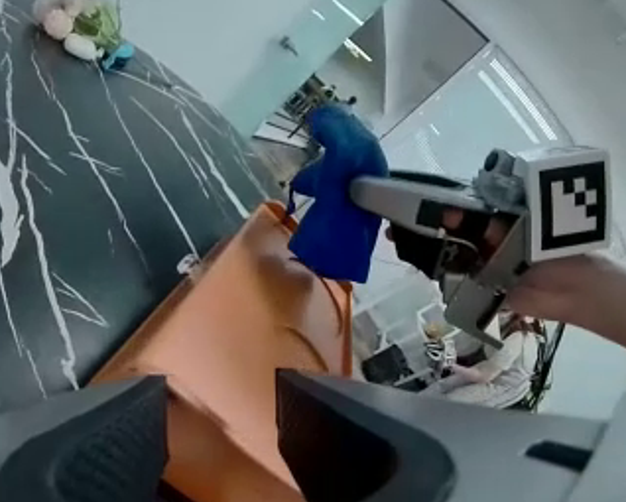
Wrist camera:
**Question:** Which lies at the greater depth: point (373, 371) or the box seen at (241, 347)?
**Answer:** That's point (373, 371).

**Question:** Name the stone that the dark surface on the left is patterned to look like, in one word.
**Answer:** Marble

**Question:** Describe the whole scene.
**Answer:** A hand-held gripper with a square black-and-white marker holds up a piece of cloth beside a dark, white-veined surface, above a large orange object. Another gripper's two dark jaws are at the bottom edge, and some flower-like decorations sit at the upper left. In the background is a bright indoor space with a person seated at the lower right.

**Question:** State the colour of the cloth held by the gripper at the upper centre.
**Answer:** The cloth is blue.

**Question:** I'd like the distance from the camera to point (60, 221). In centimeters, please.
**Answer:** 16.5 centimeters or so.

